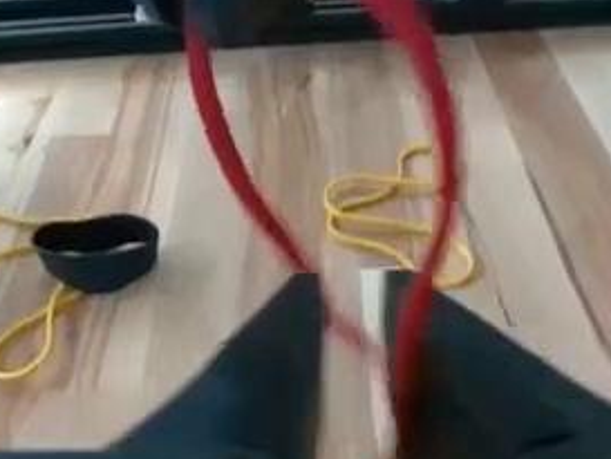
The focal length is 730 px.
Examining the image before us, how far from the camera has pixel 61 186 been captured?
0.37 metres

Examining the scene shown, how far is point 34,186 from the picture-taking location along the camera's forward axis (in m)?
0.38

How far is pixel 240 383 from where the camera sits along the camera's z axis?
0.07 metres

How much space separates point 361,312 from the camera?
0.992ft

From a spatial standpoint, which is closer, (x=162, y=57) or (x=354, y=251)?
(x=354, y=251)

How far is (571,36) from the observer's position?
453 millimetres

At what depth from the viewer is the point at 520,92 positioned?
16.17 inches

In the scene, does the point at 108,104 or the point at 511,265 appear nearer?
the point at 511,265

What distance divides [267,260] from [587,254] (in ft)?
0.46

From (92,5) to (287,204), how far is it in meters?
0.25

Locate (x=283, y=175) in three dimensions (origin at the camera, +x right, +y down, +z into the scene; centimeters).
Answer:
(-1.2, -2.8, 36.9)

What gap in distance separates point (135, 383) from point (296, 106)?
0.640ft

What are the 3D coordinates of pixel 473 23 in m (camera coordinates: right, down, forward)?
(0.107, -0.132, 0.459)

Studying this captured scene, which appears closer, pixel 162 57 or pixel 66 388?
pixel 66 388

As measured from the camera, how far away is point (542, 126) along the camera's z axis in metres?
0.39

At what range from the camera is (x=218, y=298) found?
1.024ft

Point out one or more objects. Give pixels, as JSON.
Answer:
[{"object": "yellow band", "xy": [390, 216]}, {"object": "red band", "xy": [312, 108]}]

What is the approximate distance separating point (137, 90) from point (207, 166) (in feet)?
0.30
